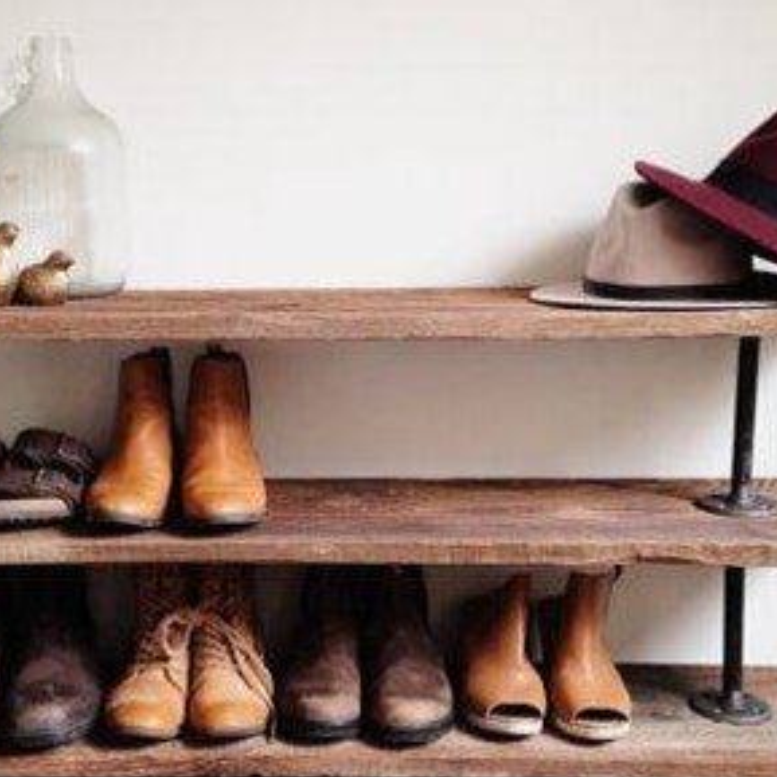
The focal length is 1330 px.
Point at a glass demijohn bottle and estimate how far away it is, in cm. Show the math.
Location: (60, 173)
Edges: (30, 38), (90, 297)
Size in pixels = √((90 - 30)² + (297 - 38)²) = 266 px
Physical size ≈ 32.8 cm
Depth = focal length × physical size / size in pixels = 1330 × 32.8 / 266 = 164.0 cm
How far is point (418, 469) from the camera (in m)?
1.730
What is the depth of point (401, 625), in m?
1.610
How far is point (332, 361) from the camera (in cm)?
171.5
